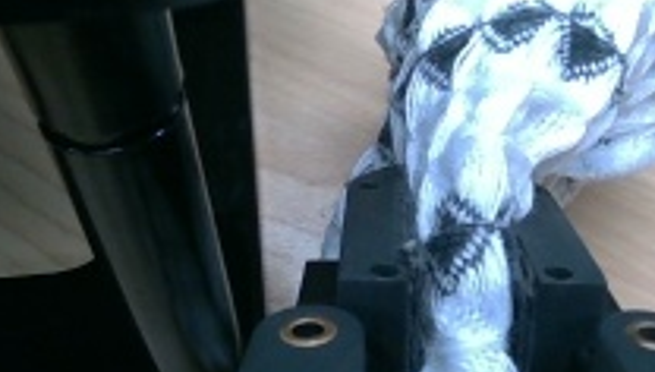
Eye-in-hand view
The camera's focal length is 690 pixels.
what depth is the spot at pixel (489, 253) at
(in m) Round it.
The camera's distance to the spot at pixel (489, 253) comes out to 0.08 meters.
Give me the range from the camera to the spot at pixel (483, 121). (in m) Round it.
The camera is separated from the spot at pixel (483, 121) by 0.08 meters.
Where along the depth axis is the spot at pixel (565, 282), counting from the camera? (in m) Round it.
The distance between the lens and the spot at pixel (565, 282) is 0.08 meters.
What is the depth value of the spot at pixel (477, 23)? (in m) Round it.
Judging by eye, the spot at pixel (477, 23) is 0.08 meters from the camera.
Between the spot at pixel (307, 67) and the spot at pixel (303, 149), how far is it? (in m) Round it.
The spot at pixel (303, 149) and the spot at pixel (307, 67) sit about 0.03 meters from each other.
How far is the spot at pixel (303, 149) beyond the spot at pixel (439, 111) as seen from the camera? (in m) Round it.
The front-to-back separation from the spot at pixel (439, 111) back to the spot at pixel (303, 149) is 0.10 meters.
